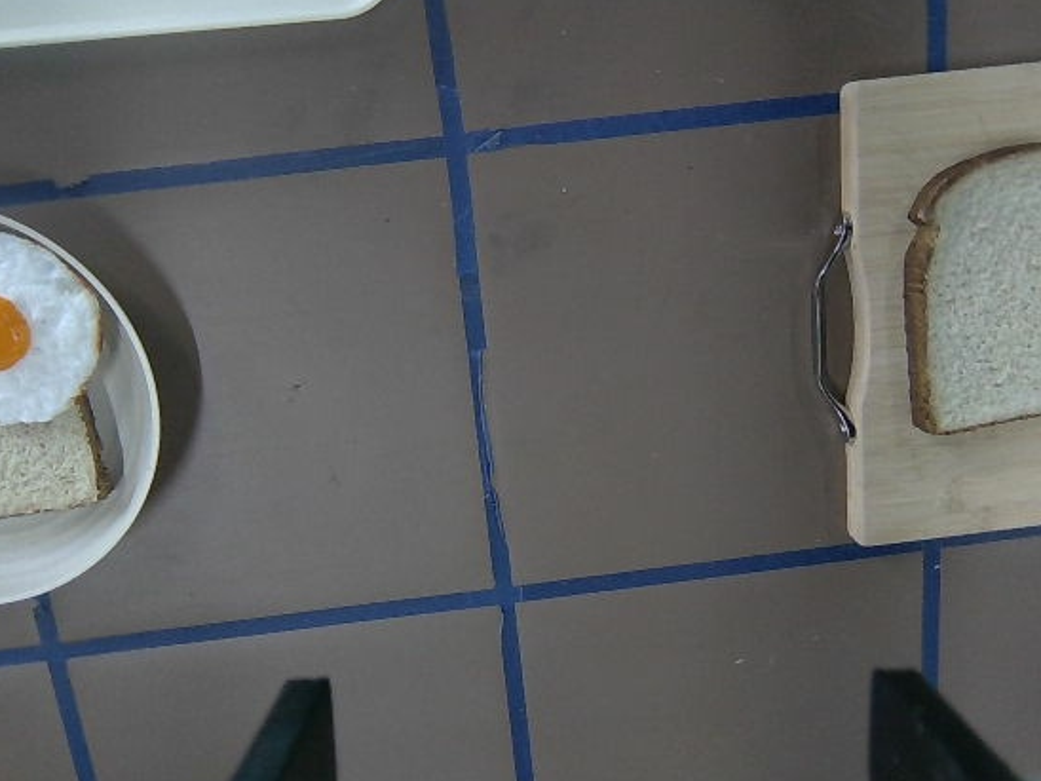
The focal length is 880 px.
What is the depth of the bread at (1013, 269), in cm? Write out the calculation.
Real size ≈ 13.3 cm
Edges: (1005, 149), (1023, 416)
Size in pixels = √((1023 - 1005)² + (416 - 149)²) = 268 px
Distance = focal length × real size / size in pixels = 880 × 13.3 / 268 = 43.7 cm
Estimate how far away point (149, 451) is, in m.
0.425
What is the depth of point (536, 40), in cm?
41.6
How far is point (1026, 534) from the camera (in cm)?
49.1
